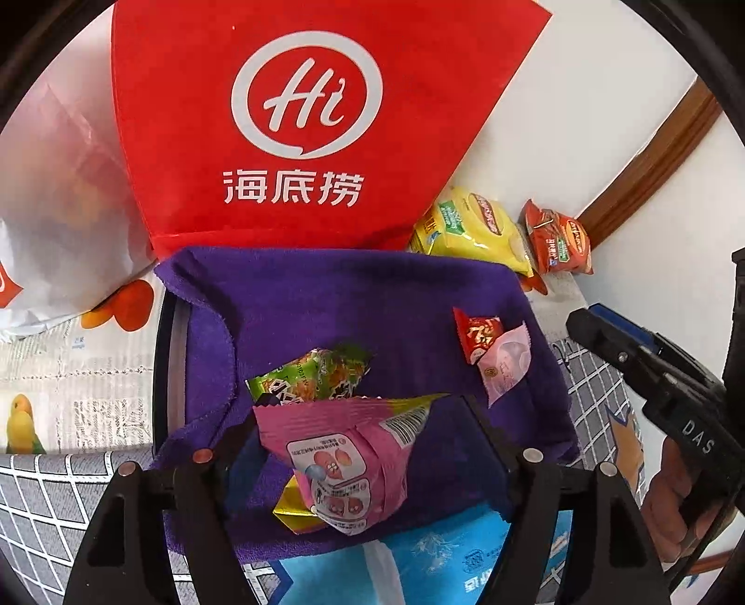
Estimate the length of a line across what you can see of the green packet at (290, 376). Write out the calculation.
Real span ≈ 8.8 cm
Opposite edges: (245, 381), (367, 368)
Span in pixels = √((367 − 245)² + (381 − 368)²) = 123 px
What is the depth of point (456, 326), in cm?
26.1
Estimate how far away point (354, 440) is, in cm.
9.9
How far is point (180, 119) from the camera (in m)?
0.101
